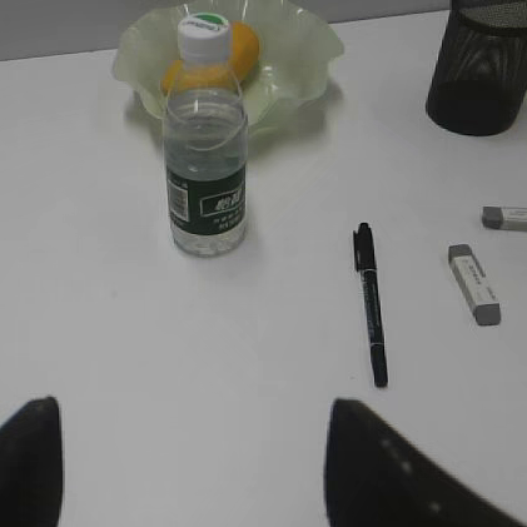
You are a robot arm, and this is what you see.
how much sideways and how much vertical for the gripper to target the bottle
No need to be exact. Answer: About 1 inch to the right and 1 inch up.
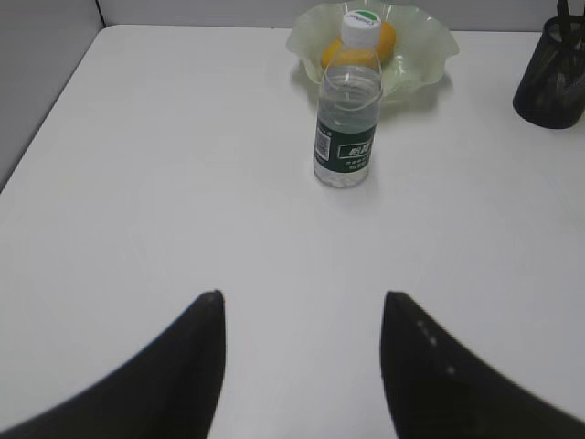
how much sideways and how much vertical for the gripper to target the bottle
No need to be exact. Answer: About 2 inches to the right and 1 inch up.
